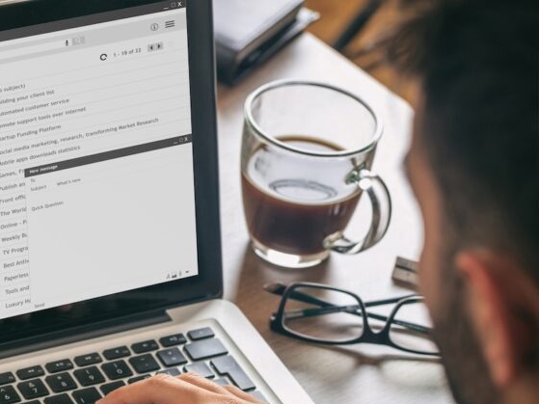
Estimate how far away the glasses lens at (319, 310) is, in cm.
148.9
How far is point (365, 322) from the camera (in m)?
1.48
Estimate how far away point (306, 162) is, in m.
1.50
